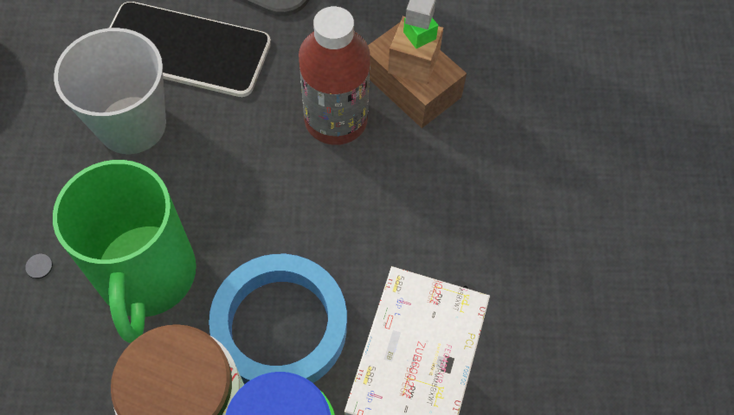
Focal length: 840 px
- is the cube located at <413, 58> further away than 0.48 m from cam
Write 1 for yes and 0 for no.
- 1
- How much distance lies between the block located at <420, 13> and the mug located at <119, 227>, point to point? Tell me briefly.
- From the block located at <420, 13> to the mug located at <119, 227> it is 0.295 m.
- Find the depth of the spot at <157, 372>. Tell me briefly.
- The z-distance from the camera to the spot at <157, 372> is 0.523 m.
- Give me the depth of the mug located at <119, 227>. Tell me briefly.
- The camera is separated from the mug located at <119, 227> by 0.674 m.
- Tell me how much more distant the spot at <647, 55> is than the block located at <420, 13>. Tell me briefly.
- The extra depth of the spot at <647, 55> over the block located at <420, 13> is 0.123 m.
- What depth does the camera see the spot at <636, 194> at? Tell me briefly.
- The distance from the camera to the spot at <636, 194> is 0.715 m.
